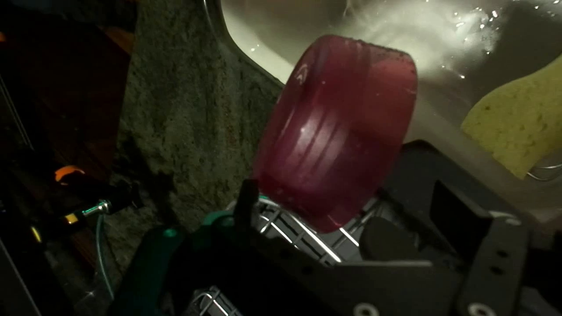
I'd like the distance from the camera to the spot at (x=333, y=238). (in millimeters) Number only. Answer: 294
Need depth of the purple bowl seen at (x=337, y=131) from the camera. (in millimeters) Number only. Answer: 141
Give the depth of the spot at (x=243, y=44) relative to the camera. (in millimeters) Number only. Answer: 359
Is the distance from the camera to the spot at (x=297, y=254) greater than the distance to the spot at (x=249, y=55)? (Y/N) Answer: N
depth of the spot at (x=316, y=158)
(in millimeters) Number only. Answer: 145
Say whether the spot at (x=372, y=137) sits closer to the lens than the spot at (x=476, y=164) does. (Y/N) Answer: Y
